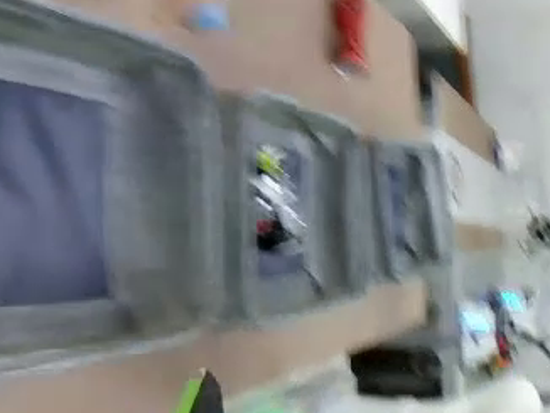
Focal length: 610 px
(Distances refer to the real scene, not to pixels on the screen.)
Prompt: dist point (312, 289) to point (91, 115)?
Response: Close to 15.8 in.

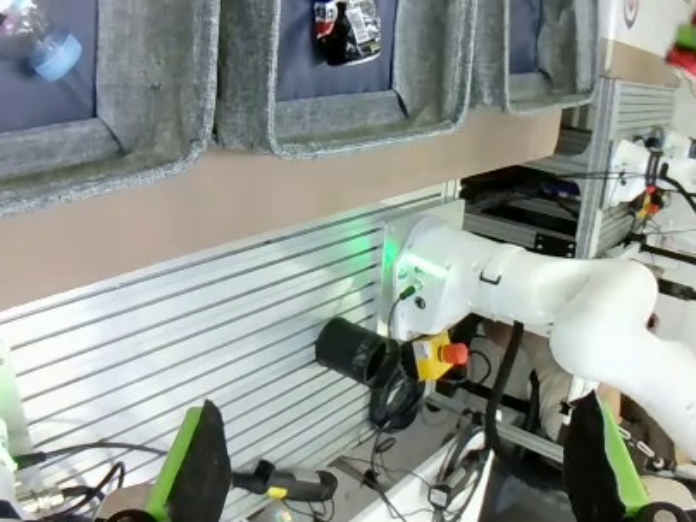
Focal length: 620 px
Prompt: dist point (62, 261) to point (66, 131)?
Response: Close to 3.8 in.

